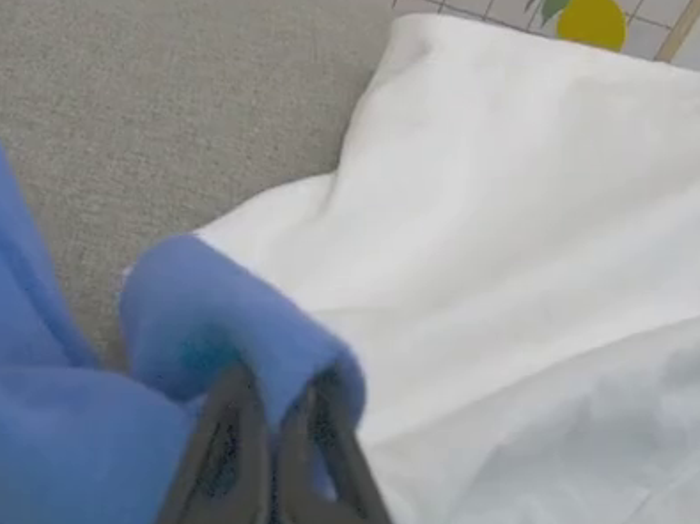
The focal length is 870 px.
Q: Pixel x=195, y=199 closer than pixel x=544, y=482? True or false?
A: false
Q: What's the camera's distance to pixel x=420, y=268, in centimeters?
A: about 25.4 cm
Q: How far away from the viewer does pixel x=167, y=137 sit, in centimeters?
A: about 28.3 cm
